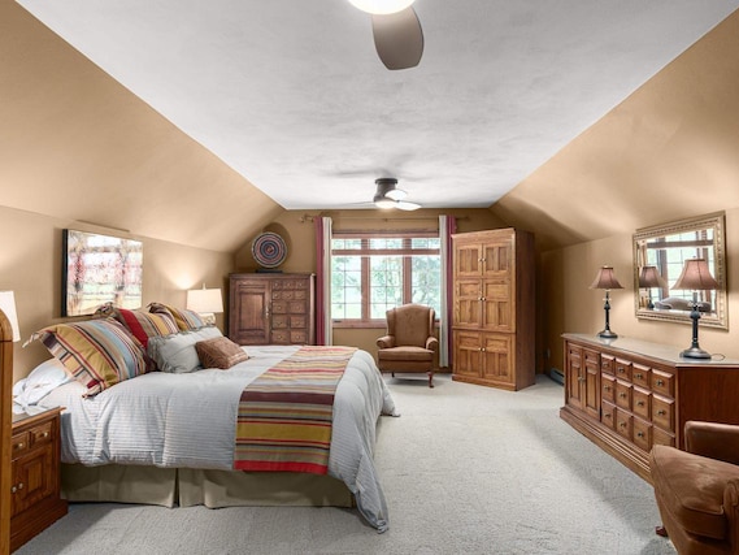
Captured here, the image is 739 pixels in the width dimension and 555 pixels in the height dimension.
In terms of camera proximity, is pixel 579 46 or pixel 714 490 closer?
pixel 714 490

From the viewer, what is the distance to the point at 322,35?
2.22 meters

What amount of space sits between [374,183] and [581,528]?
392cm

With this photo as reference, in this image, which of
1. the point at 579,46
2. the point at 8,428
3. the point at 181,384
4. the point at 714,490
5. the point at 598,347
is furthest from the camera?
the point at 598,347

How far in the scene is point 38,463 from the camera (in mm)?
2490

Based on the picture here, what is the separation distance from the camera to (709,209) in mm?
3167

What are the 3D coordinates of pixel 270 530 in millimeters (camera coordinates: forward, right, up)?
(2463, -539, -1387)

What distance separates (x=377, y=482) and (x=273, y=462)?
61 centimetres

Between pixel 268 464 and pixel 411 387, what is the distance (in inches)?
131

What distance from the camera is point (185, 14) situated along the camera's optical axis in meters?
2.04

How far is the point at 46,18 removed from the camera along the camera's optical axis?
2065mm

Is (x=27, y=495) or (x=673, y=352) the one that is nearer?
(x=27, y=495)

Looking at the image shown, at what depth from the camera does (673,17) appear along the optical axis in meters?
1.99

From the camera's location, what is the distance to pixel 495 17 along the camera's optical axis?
2042 mm

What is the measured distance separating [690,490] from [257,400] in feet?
7.15

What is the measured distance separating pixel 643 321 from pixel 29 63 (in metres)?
4.82

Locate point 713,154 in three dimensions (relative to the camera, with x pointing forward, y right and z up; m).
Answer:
(2.71, 2.14, 0.77)

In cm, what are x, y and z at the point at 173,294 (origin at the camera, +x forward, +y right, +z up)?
(515, -223, -19)

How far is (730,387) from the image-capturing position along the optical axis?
2.68 m

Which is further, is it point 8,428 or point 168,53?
point 168,53

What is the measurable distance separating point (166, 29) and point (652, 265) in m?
4.00

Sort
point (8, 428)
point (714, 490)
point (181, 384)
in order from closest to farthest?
point (8, 428)
point (714, 490)
point (181, 384)

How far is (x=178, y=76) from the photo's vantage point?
2633 millimetres
